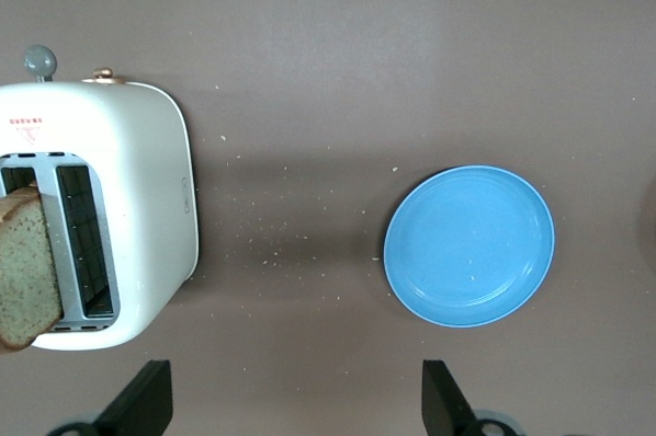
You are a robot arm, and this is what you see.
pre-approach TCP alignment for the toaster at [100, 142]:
Left: 15.7cm, up: 9.8cm
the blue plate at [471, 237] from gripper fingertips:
38.7cm
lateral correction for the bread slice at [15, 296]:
Left: 21.0cm
